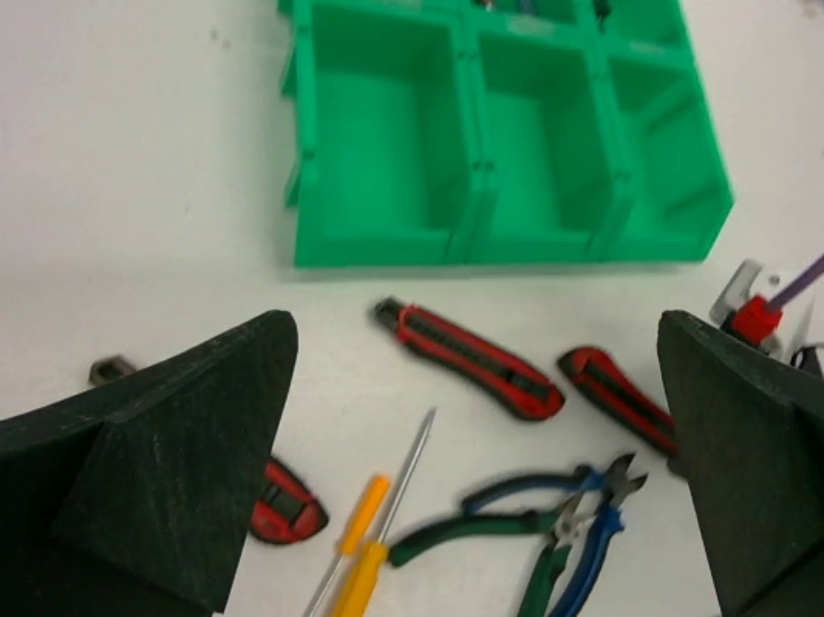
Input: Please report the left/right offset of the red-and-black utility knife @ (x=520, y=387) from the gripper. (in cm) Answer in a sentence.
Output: The sideways correction needed to align the end effector with the red-and-black utility knife @ (x=520, y=387) is 2.1 centimeters to the right.
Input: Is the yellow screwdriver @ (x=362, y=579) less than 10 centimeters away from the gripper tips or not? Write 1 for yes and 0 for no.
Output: 0
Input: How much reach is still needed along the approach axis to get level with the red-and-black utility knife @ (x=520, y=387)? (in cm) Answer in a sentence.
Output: The forward distance from the fingertips along the approach axis to the red-and-black utility knife @ (x=520, y=387) is 12.1 centimeters.
